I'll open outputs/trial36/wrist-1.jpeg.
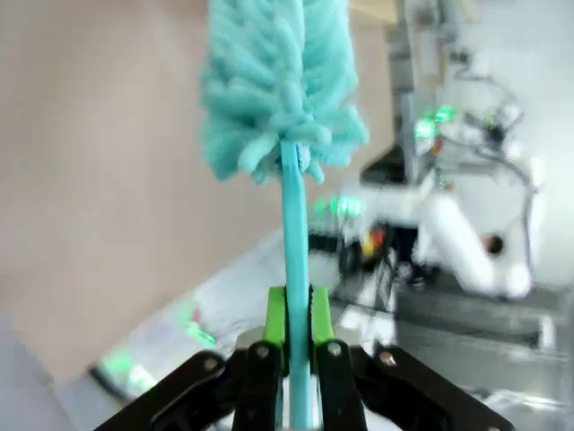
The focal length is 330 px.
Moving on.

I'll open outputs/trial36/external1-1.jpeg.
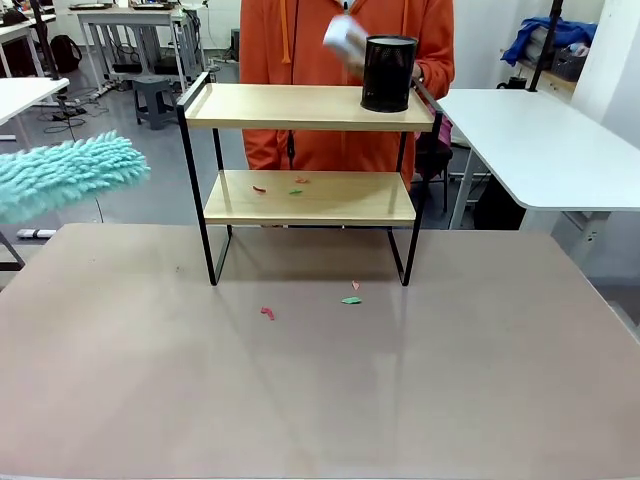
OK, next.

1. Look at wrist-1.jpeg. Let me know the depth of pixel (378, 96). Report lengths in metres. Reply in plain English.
The camera sees pixel (378, 96) at a depth of 0.98 meters.
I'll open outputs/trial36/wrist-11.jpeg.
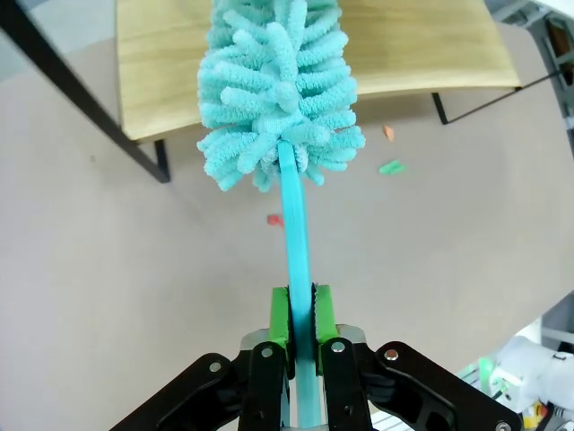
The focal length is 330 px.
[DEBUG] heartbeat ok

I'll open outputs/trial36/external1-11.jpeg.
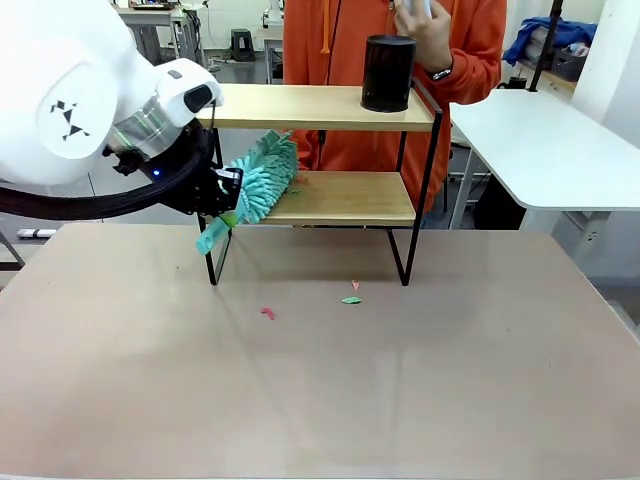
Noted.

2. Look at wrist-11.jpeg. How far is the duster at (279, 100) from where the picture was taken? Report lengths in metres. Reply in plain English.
Looking through the camera, the duster at (279, 100) is about 0.13 meters away.
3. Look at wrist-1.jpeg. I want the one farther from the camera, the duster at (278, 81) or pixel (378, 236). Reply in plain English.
Ranking the duster at (278, 81) and pixel (378, 236) by depth, the farther comes out as pixel (378, 236).
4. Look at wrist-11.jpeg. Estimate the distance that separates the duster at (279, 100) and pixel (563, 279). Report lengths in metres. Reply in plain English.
The estimated distance from pixel (563, 279) to the duster at (279, 100) is 0.73 meters.
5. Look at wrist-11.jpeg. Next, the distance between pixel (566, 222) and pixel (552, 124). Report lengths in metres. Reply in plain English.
The Euclidean distance from pixel (566, 222) to pixel (552, 124) measures 0.21 meters.
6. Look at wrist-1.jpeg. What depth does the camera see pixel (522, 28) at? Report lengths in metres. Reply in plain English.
The image puts pixel (522, 28) at a depth of 2.38 meters.
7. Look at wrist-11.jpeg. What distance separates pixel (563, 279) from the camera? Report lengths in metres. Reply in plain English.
From the lens, pixel (563, 279) is about 0.51 meters away.
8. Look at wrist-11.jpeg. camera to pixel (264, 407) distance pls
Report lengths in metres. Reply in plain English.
Seen from the camera, pixel (264, 407) lies at a depth of 0.08 meters.
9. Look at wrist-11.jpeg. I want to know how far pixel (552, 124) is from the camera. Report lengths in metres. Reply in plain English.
Pixel (552, 124) appears at a camera distance of 0.52 meters.
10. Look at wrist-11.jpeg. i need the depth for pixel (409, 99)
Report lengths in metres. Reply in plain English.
Pixel (409, 99) lies at roughly 0.43 meters from the camera.
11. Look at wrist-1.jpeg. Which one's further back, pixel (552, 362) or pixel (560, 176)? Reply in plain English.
From the camera's viewpoint, the farther of pixel (552, 362) and pixel (560, 176) is pixel (560, 176).
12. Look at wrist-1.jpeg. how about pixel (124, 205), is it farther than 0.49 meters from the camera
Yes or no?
no
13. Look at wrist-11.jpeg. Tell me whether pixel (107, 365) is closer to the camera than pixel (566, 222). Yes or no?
yes
